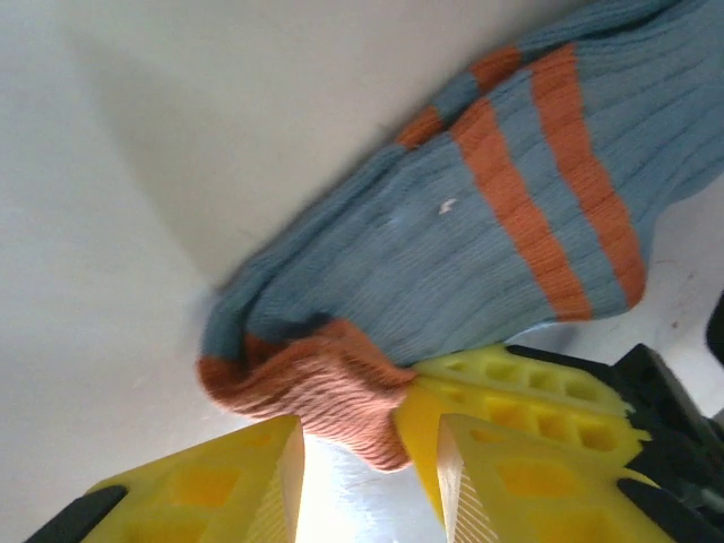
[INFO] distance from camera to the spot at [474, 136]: 99 millimetres.
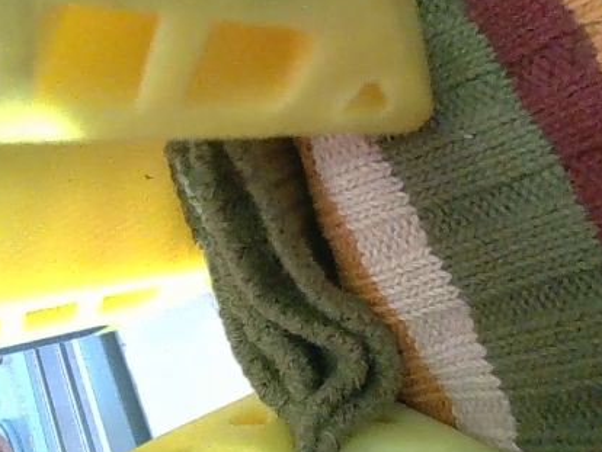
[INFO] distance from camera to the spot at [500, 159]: 65 millimetres.
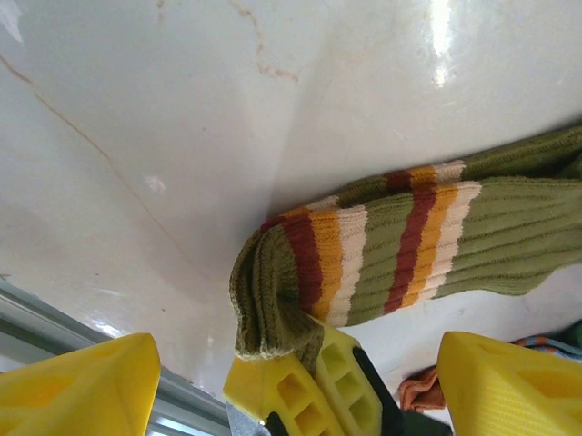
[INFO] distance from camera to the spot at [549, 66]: 109 millimetres.
